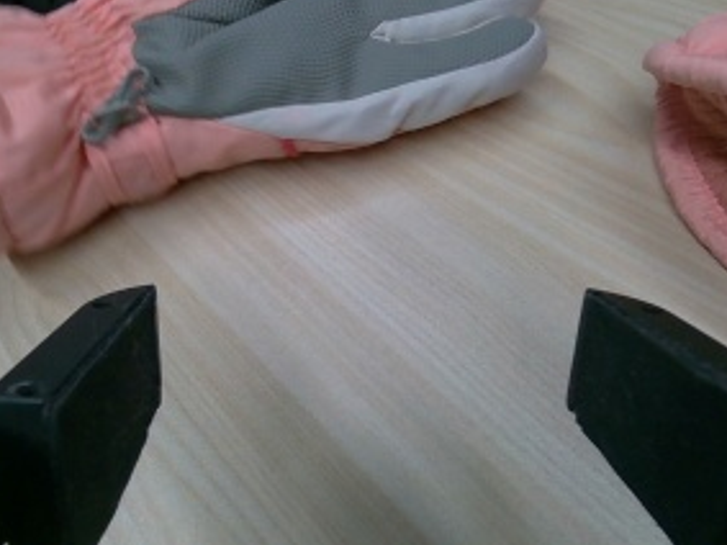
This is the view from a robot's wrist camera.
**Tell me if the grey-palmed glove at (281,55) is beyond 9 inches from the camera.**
no

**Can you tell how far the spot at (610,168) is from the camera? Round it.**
7 inches

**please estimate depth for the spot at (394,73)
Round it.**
7 inches

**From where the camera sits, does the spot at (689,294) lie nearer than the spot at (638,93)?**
yes

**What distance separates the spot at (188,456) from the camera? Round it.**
5 inches

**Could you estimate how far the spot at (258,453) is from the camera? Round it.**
5 inches

